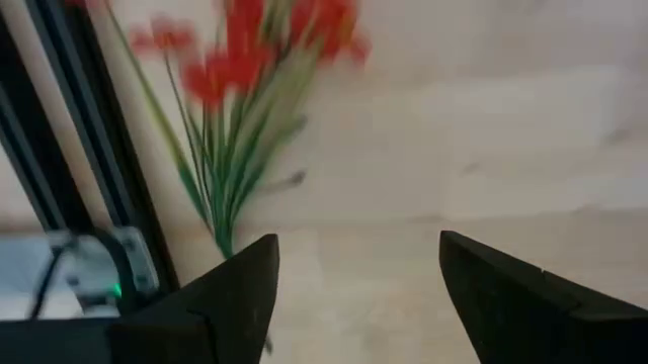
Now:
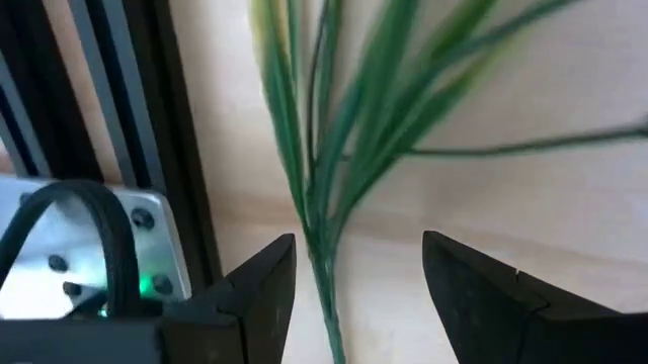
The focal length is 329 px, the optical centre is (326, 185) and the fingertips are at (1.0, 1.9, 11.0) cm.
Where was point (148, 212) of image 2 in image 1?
[131, 240]
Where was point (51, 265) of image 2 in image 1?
[69, 282]
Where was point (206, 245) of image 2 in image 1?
[163, 254]
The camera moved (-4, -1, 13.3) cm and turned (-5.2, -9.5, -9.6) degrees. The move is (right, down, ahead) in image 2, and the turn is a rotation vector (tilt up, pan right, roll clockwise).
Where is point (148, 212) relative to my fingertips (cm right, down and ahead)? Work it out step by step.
In image 1: (131, 240)
Lens distortion: too large to triangulate
Depth ~ 12.8 cm
Right of the camera = (x - centre x) * depth / focal length = (148 - 326) * 12.8 / 329 = -6.9 cm
Down from the camera = (y - centre y) * depth / focal length = (212 - 185) * 12.8 / 329 = 1.1 cm
Offset = (right, down, depth) - fingertips = (-6.9, 1.1, 12.8) - (1.0, 1.9, 11.0) = (-7.9, -0.8, 1.8) cm
Would the fingertips close on that exact spot? no
